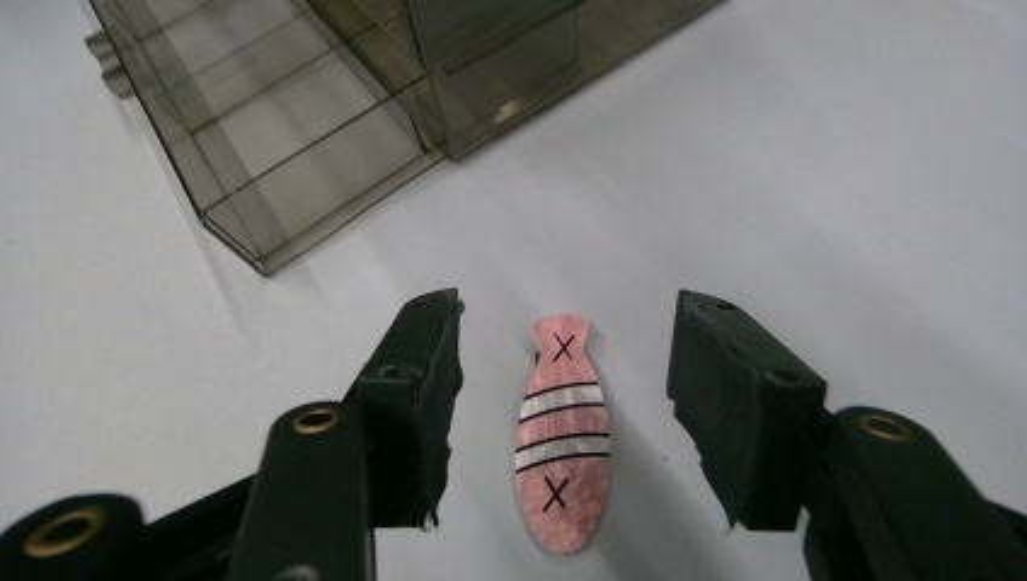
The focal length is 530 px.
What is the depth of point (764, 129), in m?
0.174
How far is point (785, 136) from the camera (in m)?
0.172
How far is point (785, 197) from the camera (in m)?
0.162
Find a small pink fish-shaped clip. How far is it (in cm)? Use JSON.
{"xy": [560, 458], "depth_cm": 12.8}
